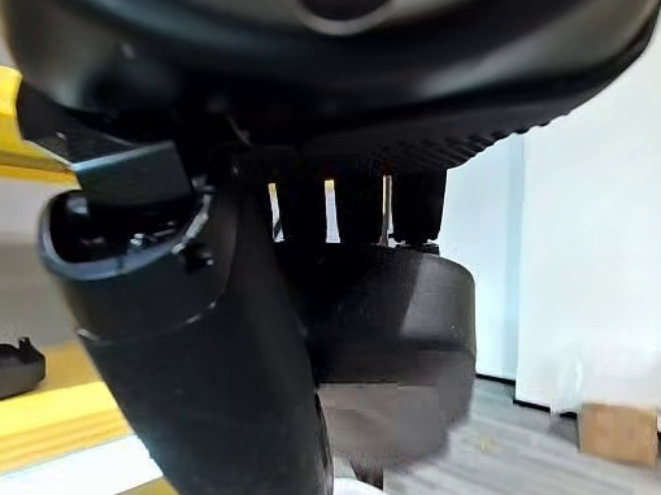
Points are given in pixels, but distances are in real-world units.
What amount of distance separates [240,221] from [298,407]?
3.7 centimetres

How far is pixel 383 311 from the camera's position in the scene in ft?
0.285

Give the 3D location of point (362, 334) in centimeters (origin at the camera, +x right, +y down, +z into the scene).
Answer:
(0.7, 1.9, 8.3)

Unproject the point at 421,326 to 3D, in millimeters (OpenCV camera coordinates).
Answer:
(20, 17, 85)

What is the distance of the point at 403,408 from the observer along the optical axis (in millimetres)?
90

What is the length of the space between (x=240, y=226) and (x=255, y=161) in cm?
1.2

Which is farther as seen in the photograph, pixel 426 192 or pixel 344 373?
pixel 426 192

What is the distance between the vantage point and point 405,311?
8.7 cm

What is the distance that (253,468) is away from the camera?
74 millimetres

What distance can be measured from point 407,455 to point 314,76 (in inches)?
3.72

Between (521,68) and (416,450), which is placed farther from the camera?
(416,450)

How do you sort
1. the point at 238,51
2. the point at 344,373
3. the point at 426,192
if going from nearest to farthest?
the point at 238,51
the point at 344,373
the point at 426,192

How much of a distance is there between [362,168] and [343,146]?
0.58 inches

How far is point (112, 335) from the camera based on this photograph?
0.060m

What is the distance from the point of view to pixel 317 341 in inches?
3.20

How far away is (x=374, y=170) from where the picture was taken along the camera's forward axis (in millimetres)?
85

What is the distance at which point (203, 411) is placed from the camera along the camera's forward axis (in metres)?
0.067

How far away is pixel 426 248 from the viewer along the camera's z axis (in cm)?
13.0

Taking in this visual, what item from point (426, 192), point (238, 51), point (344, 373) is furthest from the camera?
point (426, 192)

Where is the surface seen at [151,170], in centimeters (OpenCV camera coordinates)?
(-2.7, -1.1, 5.8)

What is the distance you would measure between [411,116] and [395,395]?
6.0 cm

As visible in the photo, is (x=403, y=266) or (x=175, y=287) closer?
(x=175, y=287)

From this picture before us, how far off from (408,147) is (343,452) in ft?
0.256
